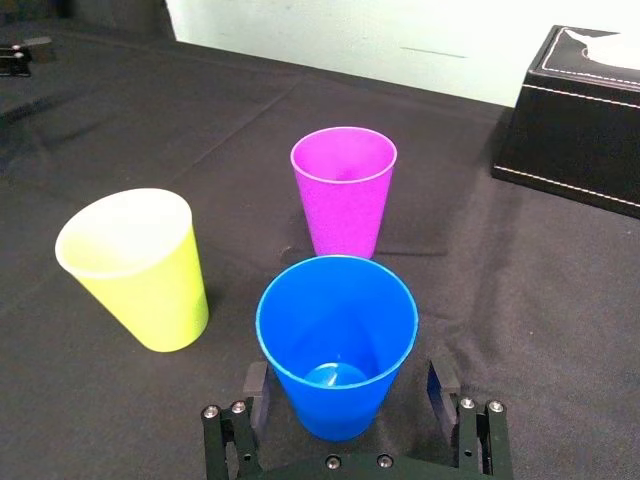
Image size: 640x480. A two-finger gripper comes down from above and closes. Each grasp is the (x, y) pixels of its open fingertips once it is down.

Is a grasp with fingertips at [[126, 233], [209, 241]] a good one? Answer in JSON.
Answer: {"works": false, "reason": "finger_hits_object"}

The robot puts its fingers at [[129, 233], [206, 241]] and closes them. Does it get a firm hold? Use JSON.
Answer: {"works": false, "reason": "too_narrow"}

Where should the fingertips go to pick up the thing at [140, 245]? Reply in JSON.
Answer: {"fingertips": [[61, 305], [218, 235]]}

